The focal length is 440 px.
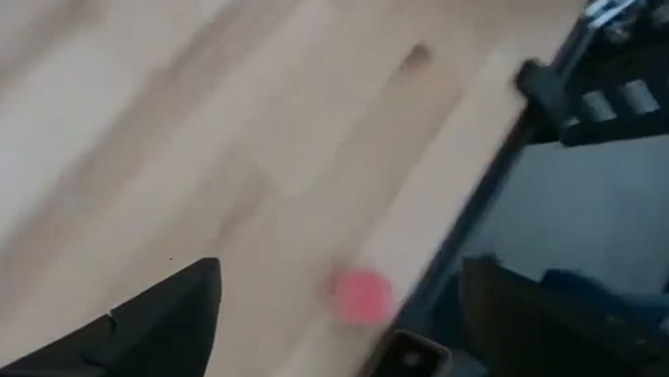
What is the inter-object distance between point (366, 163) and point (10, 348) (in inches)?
7.58

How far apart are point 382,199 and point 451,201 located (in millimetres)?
52

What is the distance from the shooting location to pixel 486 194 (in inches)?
11.69

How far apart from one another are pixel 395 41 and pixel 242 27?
9.5 cm

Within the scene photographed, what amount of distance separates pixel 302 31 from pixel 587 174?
62.72 inches

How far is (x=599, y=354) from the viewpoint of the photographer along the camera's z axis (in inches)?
2.58

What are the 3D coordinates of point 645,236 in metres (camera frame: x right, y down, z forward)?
(1.158, 0.180, 1.690)

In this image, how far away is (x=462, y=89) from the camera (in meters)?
0.293

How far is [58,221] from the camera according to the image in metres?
0.179

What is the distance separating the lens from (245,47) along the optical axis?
22.4cm

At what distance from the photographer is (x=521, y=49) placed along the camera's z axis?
32.2 cm

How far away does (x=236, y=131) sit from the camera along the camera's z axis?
0.718ft

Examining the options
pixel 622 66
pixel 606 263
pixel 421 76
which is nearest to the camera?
pixel 421 76

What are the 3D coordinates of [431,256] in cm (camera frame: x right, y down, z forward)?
(5.9, 4.2, 27.1)

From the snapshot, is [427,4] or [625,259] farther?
[625,259]

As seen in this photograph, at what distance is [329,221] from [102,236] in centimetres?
11.3

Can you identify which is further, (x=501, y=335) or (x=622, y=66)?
(x=622, y=66)

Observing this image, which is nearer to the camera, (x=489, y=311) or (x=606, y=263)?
(x=489, y=311)

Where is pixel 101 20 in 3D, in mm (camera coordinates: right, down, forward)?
(-106, -76, 193)

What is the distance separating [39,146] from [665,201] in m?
2.126

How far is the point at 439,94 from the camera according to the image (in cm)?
28.4

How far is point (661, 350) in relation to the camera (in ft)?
0.209

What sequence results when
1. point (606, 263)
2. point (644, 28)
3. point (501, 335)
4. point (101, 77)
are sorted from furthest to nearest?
1. point (606, 263)
2. point (644, 28)
3. point (101, 77)
4. point (501, 335)
